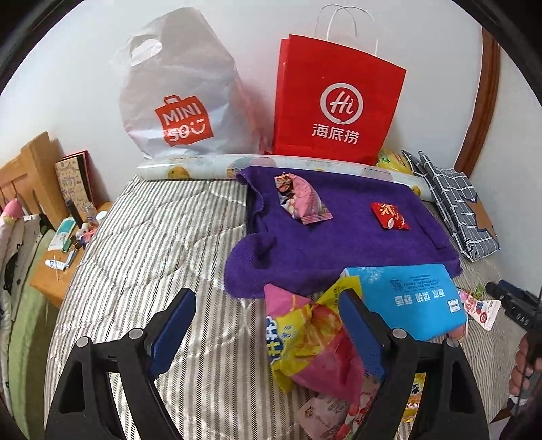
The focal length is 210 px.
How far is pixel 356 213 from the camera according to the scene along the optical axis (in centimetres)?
32.1

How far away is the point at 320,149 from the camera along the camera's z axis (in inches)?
14.97

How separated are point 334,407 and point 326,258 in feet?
0.574

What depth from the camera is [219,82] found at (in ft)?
0.813

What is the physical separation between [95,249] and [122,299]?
0.362 ft

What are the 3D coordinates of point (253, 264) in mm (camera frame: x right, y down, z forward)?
(-13, 27, 197)

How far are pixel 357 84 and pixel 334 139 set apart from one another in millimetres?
126

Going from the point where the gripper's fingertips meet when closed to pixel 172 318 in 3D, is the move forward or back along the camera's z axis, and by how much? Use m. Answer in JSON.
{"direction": "back", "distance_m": 0.048}

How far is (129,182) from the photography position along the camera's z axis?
13.55 inches

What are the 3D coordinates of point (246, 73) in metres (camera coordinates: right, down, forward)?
(-0.046, -0.360, 0.358)

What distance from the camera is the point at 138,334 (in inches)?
2.60

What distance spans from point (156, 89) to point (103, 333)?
1.121ft

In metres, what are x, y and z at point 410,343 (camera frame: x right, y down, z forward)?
(0.057, 0.043, 0.061)

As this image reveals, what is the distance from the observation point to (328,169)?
0.345m

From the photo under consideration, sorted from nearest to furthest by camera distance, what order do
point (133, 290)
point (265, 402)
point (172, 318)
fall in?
point (172, 318)
point (265, 402)
point (133, 290)

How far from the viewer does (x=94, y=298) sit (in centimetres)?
17.7

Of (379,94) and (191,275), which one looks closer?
(191,275)

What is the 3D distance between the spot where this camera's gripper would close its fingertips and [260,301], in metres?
0.088

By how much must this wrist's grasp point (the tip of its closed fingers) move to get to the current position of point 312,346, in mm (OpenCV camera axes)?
(33, 45, 2)

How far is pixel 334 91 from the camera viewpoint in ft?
0.958

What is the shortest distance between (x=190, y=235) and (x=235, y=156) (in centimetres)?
15.6

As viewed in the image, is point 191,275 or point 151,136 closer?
point 191,275

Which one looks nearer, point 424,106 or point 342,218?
point 342,218

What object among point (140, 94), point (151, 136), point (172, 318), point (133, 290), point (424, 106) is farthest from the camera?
point (424, 106)

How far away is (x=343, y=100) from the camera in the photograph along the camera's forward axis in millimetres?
302

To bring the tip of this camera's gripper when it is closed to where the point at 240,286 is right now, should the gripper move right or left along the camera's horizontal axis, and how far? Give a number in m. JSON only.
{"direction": "left", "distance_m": 0.026}
